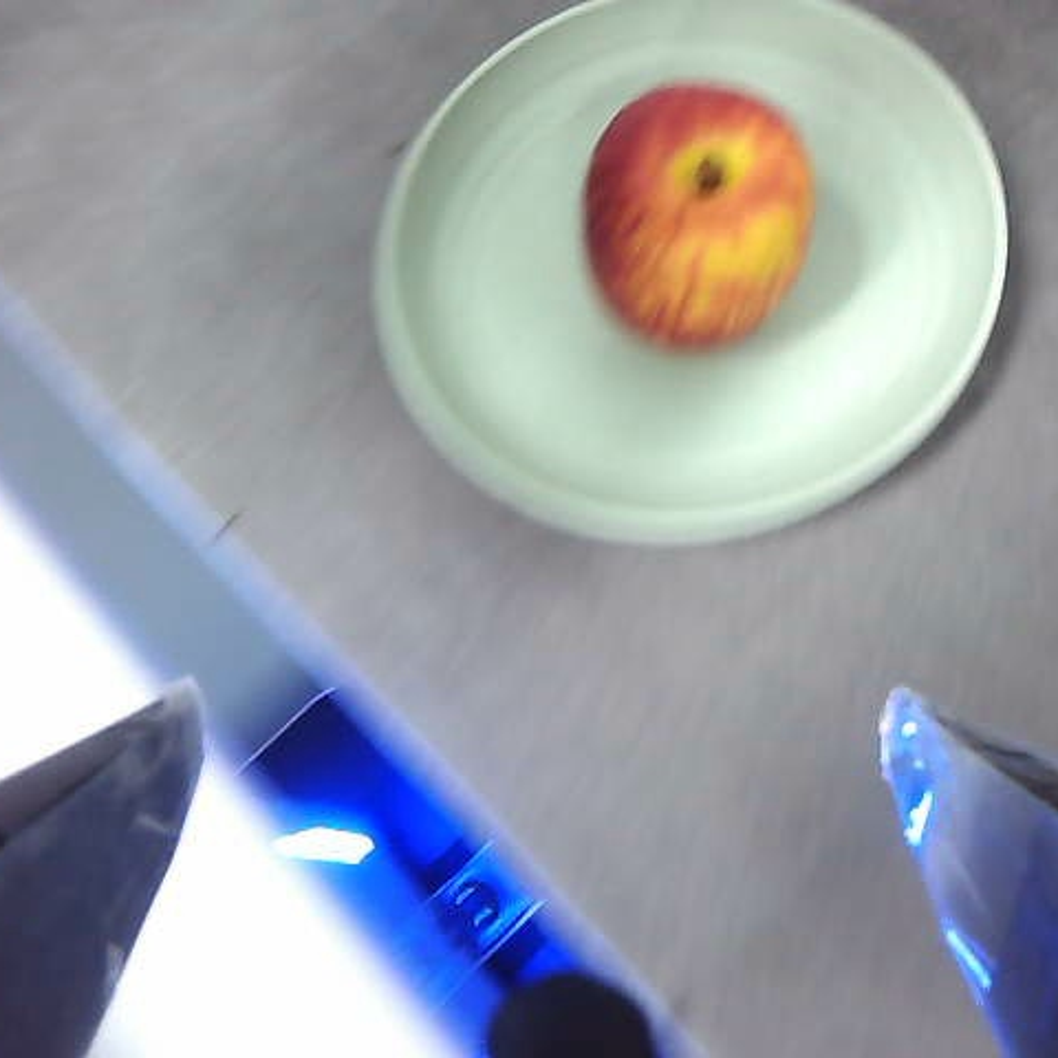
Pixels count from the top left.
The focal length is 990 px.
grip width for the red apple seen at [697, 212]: 6cm
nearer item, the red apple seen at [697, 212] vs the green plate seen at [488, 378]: the red apple
